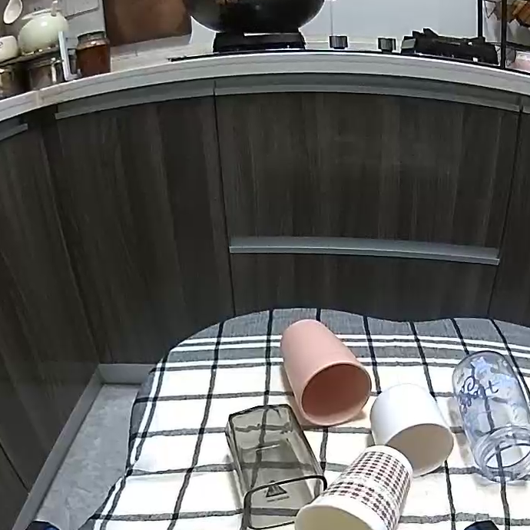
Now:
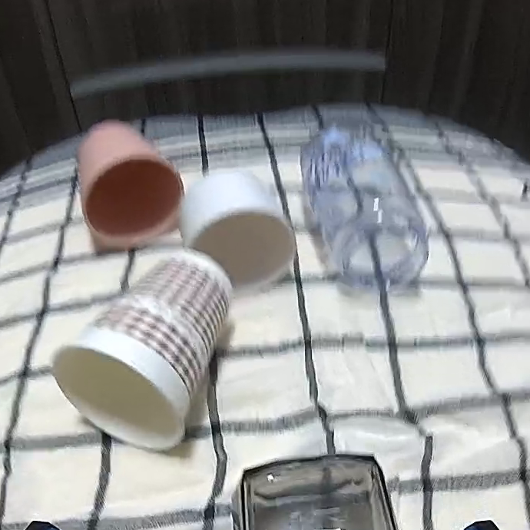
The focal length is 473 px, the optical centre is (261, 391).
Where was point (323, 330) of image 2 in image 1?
[463, 508]
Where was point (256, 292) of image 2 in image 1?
[419, 477]
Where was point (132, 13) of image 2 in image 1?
[293, 189]
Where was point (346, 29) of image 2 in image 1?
[470, 224]
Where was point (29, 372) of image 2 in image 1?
[249, 510]
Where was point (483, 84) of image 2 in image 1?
out of view
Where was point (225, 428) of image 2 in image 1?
out of view
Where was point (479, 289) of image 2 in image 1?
out of view
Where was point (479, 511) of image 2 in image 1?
out of view
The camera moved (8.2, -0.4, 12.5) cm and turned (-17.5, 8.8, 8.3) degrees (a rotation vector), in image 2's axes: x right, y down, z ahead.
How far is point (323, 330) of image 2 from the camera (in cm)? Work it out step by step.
Match in image 1: (463, 508)
Lens distortion: too large to triangulate
Depth ≈ 28.3 cm
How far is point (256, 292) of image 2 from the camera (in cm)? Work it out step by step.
Match in image 1: (419, 477)
Lens distortion: too large to triangulate
Depth ≈ 30.0 cm
